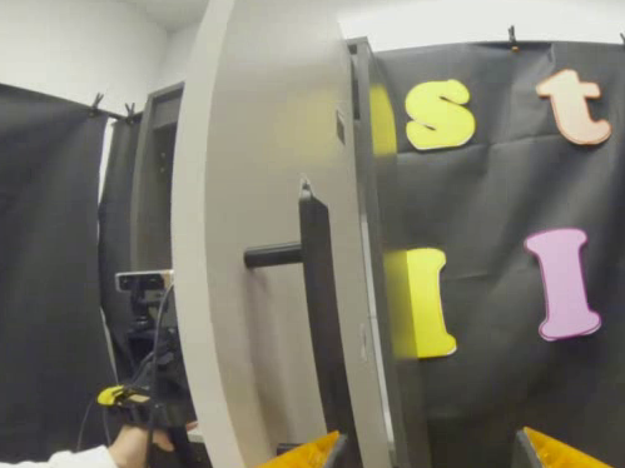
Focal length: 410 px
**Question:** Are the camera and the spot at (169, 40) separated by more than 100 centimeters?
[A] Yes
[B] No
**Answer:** [A]

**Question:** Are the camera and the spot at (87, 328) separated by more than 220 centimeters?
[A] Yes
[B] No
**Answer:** [B]

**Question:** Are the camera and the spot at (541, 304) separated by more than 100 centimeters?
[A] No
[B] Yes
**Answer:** [A]

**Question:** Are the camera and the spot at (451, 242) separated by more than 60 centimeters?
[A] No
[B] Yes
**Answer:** [B]

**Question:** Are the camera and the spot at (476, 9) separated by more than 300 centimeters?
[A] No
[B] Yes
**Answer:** [A]

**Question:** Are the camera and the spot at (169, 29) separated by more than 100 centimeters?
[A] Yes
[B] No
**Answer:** [A]

